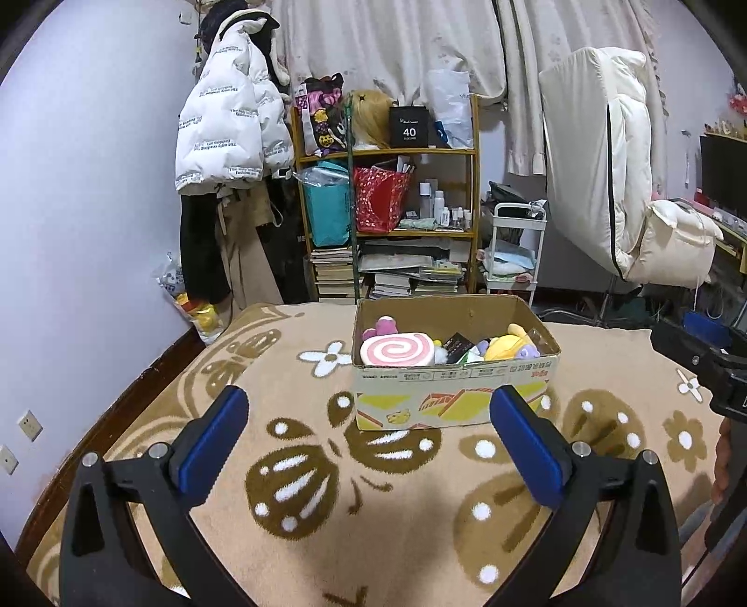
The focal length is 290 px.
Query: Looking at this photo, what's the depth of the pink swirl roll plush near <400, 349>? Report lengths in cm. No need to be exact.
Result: The pink swirl roll plush near <400, 349> sits about 30 centimeters away.
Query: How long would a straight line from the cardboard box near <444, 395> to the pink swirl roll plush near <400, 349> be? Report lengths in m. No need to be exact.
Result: roughly 0.07 meters
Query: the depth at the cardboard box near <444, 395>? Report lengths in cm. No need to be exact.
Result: It's about 30 centimeters away.
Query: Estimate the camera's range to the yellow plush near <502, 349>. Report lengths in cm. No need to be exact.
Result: Looks like 34 centimeters.
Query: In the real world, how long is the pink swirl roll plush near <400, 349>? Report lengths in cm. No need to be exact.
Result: Approximately 8 centimeters.
